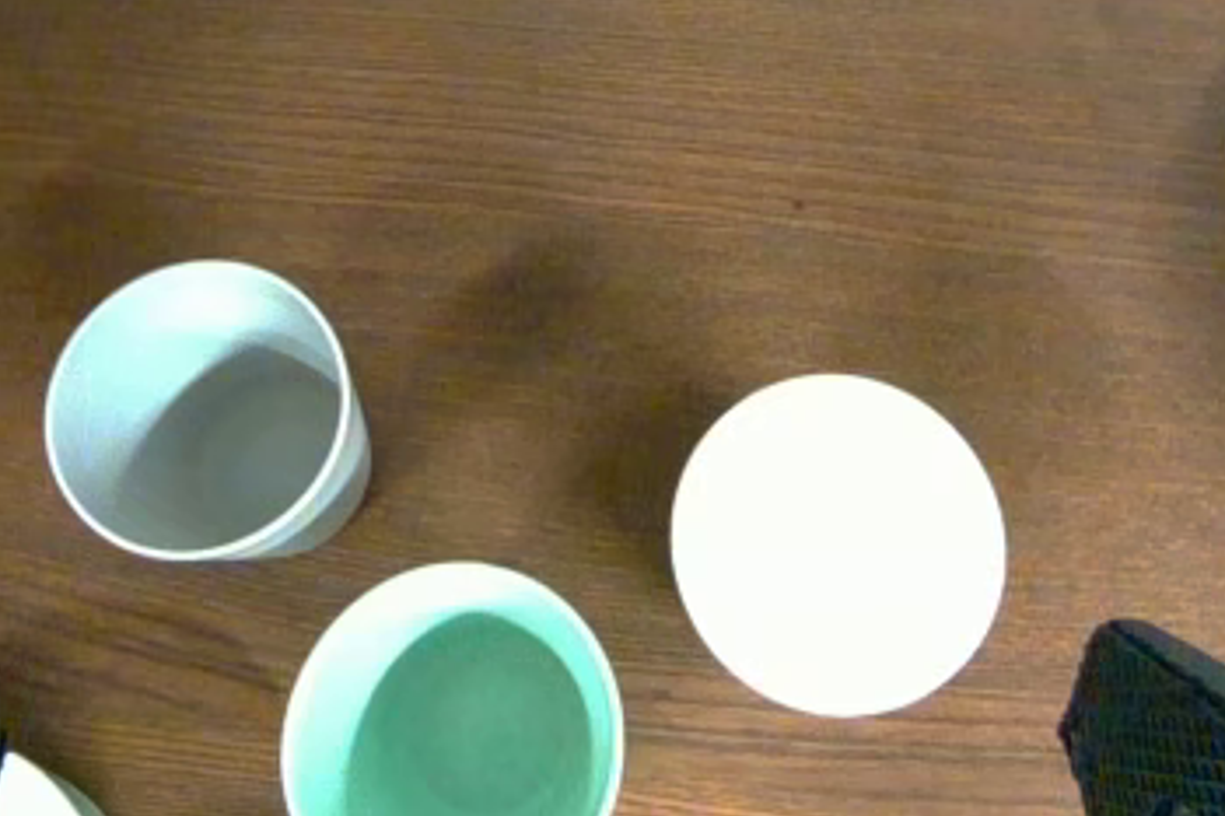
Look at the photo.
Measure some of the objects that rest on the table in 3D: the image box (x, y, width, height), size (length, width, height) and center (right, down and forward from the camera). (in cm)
1. white cup: [46, 263, 325, 297], [8.2, 7.3, 8.7], [-10.3, 0.8, 32.4] cm

